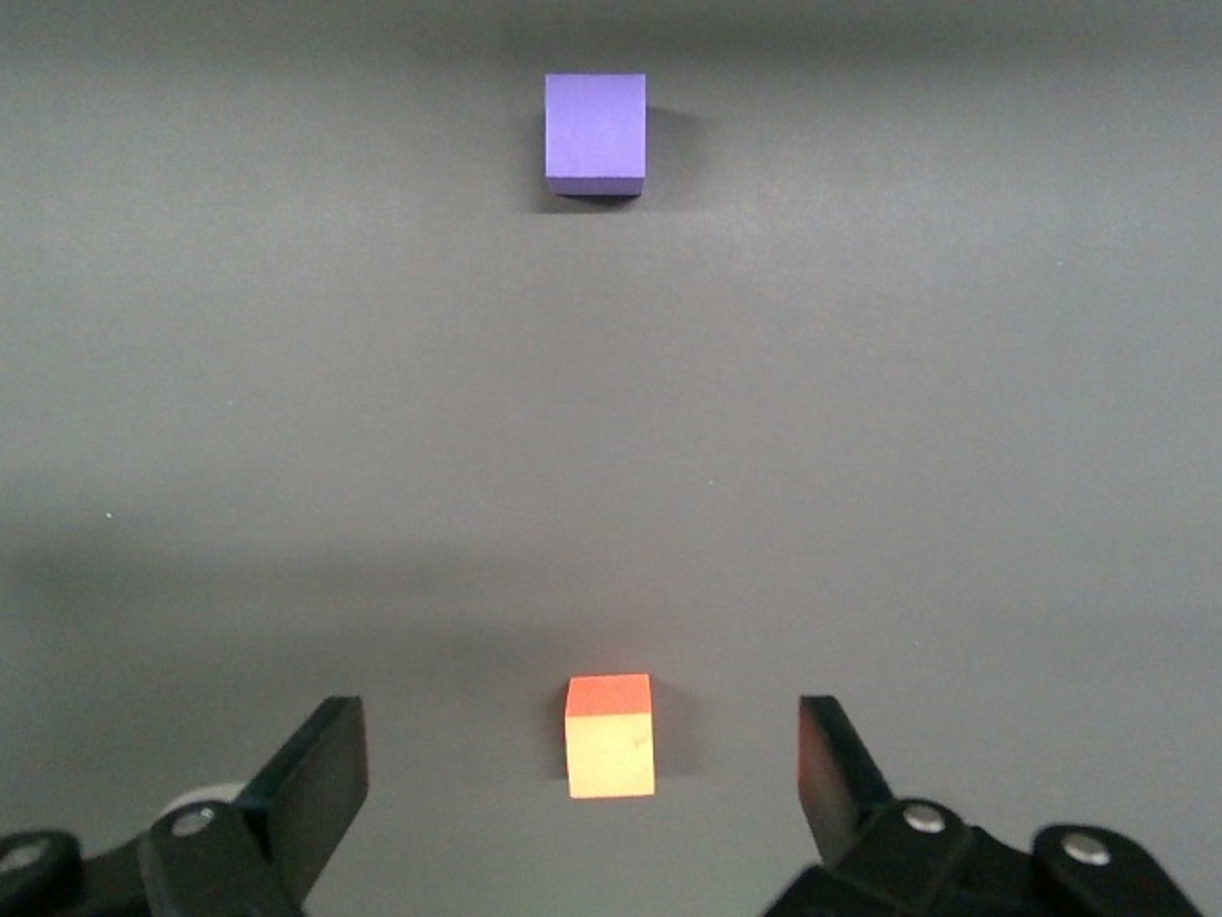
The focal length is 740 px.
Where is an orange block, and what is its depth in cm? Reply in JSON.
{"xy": [608, 711], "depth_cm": 52.2}
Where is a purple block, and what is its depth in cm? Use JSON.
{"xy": [596, 109], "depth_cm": 44.4}
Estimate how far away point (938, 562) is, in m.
0.550
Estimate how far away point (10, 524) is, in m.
0.553
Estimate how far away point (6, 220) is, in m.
0.518
